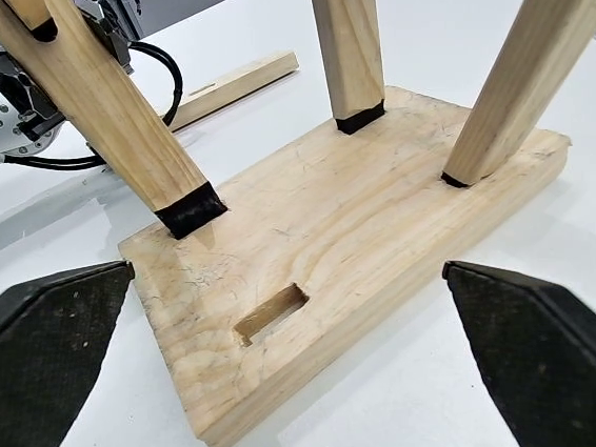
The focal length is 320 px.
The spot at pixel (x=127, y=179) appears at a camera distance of 174 millimeters.
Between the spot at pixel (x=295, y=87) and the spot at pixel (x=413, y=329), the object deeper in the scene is the spot at pixel (x=295, y=87).
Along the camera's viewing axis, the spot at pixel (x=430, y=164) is 189 millimeters out.
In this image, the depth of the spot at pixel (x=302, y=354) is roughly 128 millimeters.
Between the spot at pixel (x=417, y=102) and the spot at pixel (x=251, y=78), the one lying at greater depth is the spot at pixel (x=251, y=78).
